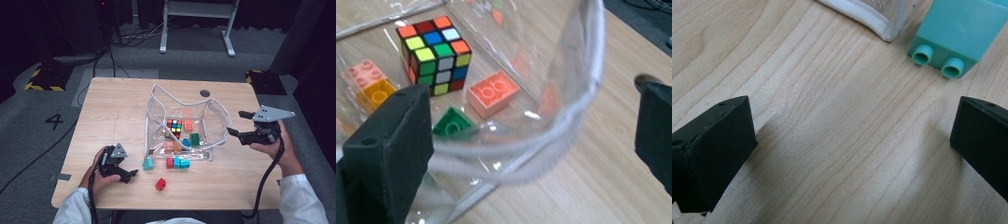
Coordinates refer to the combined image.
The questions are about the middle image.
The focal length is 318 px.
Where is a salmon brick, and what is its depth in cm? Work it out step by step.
Position in the image: (492, 93)
Endpoints: (480, 81), (505, 106)
Size in pixels = √((505 − 480)² + (106 − 81)²) = 35 px
Real size ≈ 3.7 cm
Depth = focal length × real size ÷ size in pixels = 318 × 3.7 ÷ 35 = 33.6 cm
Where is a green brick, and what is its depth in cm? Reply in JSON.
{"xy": [454, 122], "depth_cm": 29.5}
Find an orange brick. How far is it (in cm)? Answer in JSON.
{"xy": [376, 93], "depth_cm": 29.7}
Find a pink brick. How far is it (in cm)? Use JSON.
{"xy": [365, 75], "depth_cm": 30.9}
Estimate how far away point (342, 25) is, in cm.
37.6
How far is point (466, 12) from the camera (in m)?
0.43
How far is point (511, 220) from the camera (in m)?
0.27
